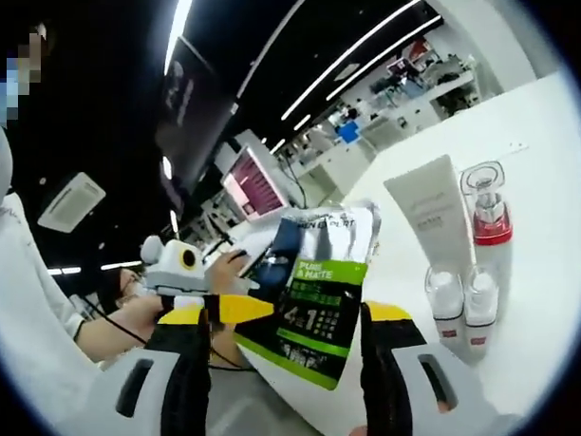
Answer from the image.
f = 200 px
farther target (the spot at (x=159, y=134), the spot at (x=128, y=310)) = spot at (x=159, y=134)
the spot at (x=150, y=321) z distance from camera (centimetres) = 18.4
camera depth of the spot at (x=389, y=79) (centimetres) = 379.9
nearer item, the spot at (x=252, y=231) vs the spot at (x=160, y=286) = spot at (x=160, y=286)
